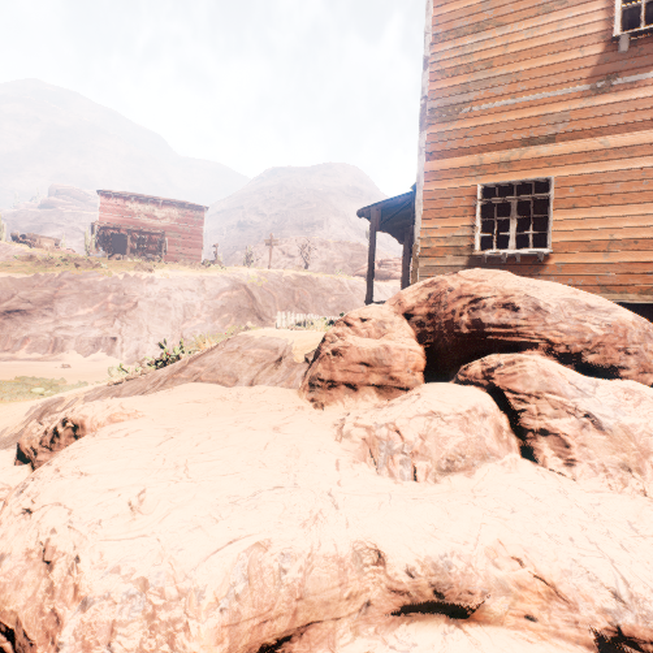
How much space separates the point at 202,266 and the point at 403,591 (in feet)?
102

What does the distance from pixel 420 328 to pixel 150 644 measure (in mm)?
3997

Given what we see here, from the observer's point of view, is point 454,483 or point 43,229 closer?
point 454,483

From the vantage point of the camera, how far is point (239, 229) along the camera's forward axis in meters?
74.0

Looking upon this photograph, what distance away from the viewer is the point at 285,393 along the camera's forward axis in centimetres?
433

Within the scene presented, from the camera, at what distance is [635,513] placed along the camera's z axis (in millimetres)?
2438

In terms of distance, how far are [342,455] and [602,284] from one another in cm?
729

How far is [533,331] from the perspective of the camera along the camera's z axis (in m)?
3.61

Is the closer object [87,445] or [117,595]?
[117,595]

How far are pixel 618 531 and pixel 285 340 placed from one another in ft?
15.8

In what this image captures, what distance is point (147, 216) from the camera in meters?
41.1

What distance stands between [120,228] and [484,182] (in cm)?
3777

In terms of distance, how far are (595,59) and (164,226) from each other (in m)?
40.4

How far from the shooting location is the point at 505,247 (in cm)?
1392

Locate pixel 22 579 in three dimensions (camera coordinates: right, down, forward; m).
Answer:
(-1.10, 0.91, 1.50)

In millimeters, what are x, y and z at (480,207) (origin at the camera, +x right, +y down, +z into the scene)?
(3262, -2534, 8855)

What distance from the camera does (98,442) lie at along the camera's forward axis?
2610 mm

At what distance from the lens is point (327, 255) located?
5552 centimetres

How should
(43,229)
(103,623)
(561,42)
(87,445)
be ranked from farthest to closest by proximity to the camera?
(43,229)
(561,42)
(87,445)
(103,623)

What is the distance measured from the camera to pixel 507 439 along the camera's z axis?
2.95 m

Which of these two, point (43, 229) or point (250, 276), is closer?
point (250, 276)

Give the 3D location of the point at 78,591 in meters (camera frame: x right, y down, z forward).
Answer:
(-0.83, 0.88, 1.39)

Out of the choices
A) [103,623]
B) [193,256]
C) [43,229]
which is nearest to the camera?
[103,623]
